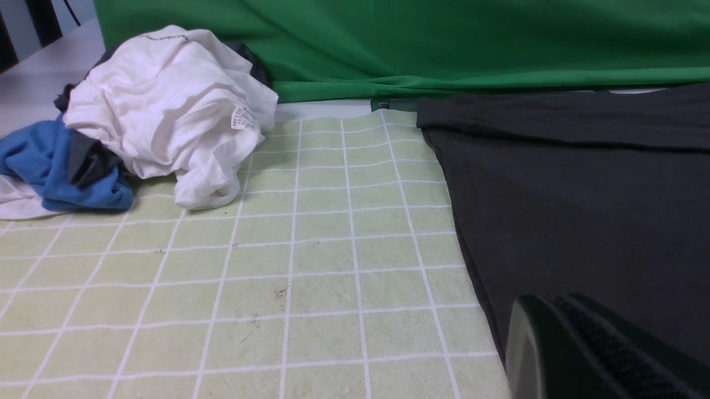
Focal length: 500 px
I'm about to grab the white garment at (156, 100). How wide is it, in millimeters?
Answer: 168 mm.
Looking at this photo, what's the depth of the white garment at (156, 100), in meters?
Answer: 0.453 m.
